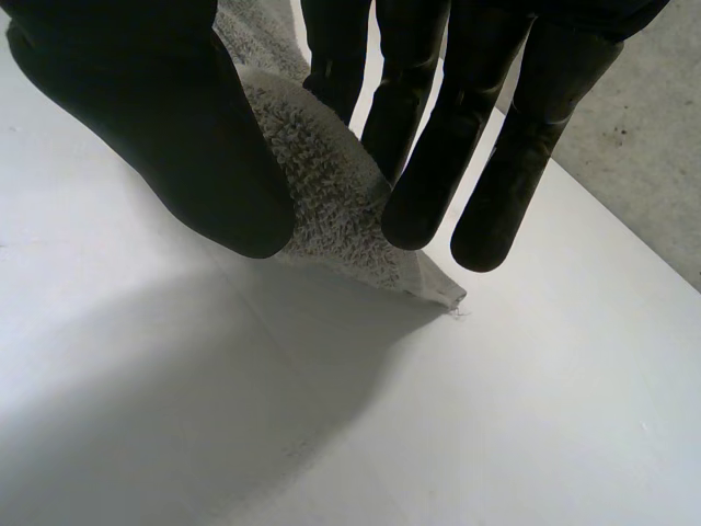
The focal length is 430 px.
What's the depth of the point at column 605, row 153 in this frame? Use millimeters. Leave out the unit.
Answer:
551
the point at column 394, row 311 vs the point at column 655, row 164, which is further away
Answer:
point at column 655, row 164
So how far away from us is the point at column 688, row 336 in this picture? Use millimeters. Leave out the unit.
Answer:
448
